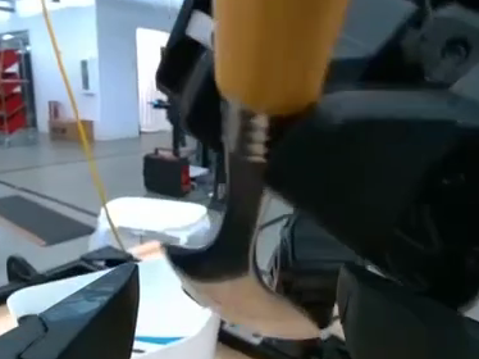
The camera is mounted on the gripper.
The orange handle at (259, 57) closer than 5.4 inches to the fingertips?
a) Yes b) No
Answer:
a
